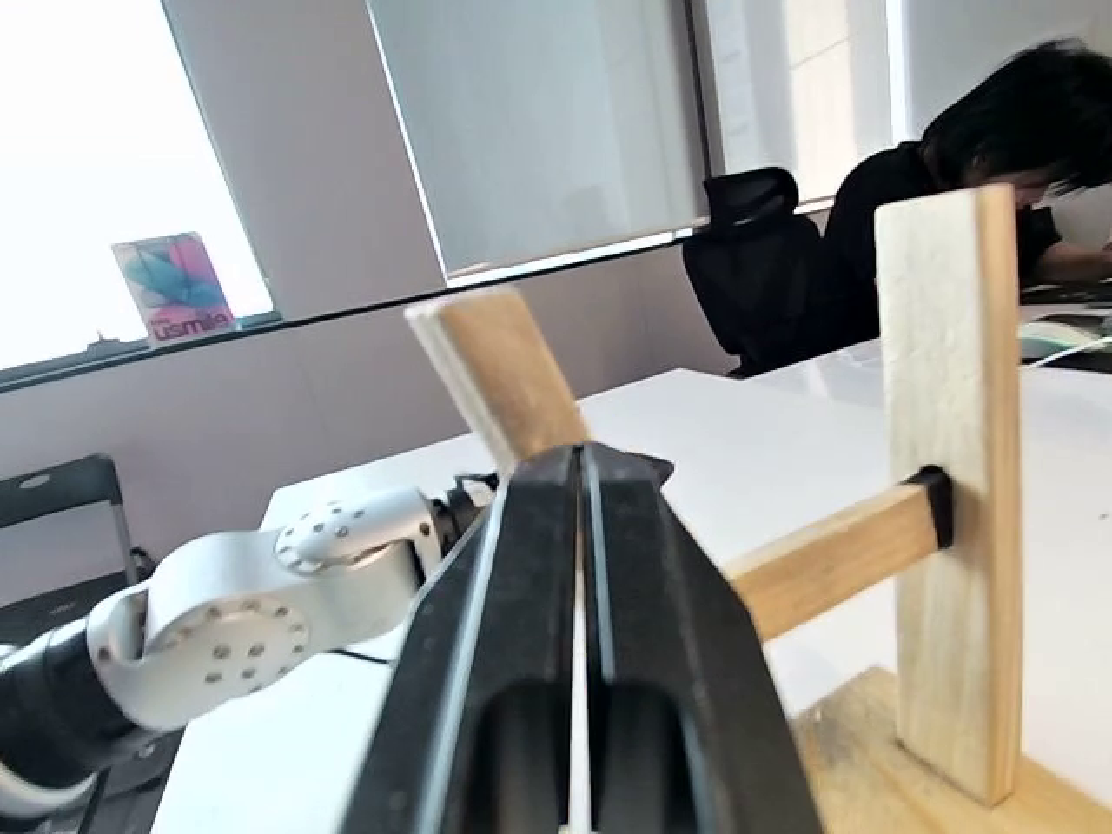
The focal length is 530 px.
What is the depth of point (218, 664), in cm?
21.0
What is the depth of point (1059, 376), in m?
0.599
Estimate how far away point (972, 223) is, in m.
0.145
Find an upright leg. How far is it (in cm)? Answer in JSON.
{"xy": [966, 383], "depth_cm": 15.9}
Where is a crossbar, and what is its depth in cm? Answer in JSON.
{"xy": [833, 555], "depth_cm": 15.9}
